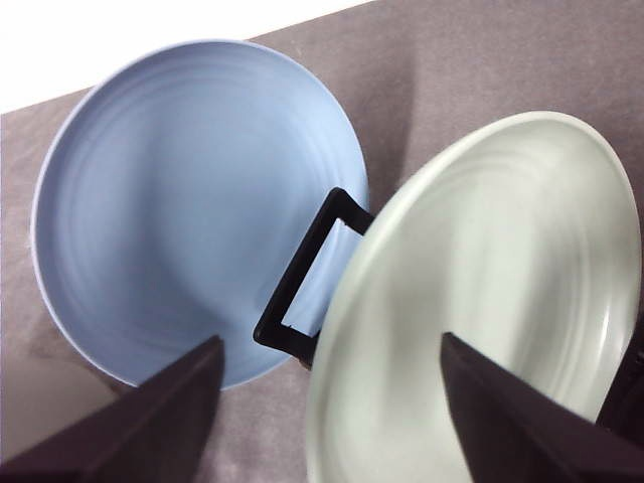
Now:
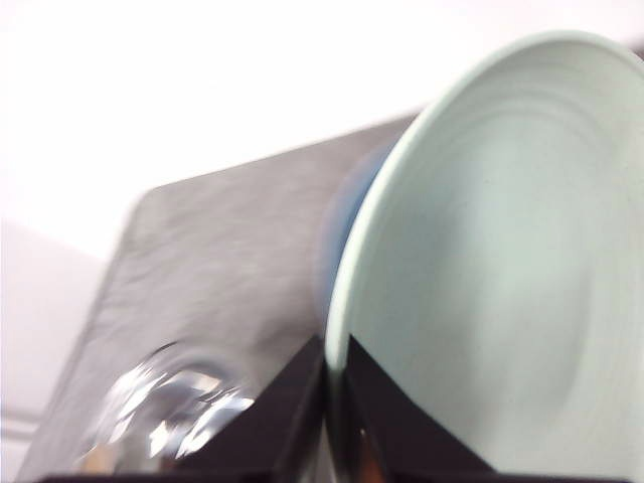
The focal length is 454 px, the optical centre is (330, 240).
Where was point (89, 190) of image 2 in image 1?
out of view
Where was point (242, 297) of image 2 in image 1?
[24, 281]
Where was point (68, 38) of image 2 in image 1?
out of view
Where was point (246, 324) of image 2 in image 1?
[29, 316]
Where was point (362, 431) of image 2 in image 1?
on the gripper
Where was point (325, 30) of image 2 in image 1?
out of view
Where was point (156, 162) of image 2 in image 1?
out of view
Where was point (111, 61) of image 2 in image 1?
out of view
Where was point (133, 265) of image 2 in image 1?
out of view
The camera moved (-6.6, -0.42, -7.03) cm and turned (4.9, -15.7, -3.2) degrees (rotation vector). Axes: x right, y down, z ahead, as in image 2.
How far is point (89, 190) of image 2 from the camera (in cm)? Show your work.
In image 1: out of view, so can't triangulate
Estimated depth ≈ 106.4 cm
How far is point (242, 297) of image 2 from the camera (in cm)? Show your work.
In image 1: (24, 281)
Lens distortion: small
Without the rotation = (24, 281) rotated by (-4.9, 15.7, 3.2) degrees = (176, 301)
Shift in x = 176 - 242 = -66 px
Pixels from centre = 176 - 330 = -154 px
Depth = (focal length × move right - pixels from centre × move ahead) / shift = (454 × (-6.6) - (-154) × (-7.03)) / (-66) = (-2996.4 - 1082.62) / (-66) = -4079.02 / (-66) = 61.8 cm
